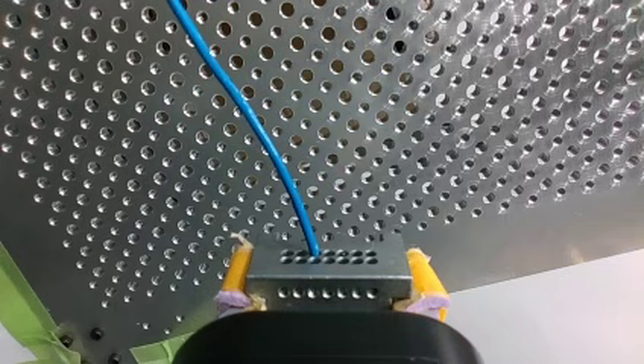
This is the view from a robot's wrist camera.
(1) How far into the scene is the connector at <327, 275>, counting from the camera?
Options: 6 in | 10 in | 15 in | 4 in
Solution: 4 in
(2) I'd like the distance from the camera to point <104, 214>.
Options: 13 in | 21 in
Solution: 13 in
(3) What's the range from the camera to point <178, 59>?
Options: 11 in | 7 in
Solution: 11 in
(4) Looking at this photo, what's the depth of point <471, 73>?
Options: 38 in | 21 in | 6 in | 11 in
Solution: 11 in
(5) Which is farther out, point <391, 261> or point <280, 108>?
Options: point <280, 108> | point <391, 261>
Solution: point <280, 108>
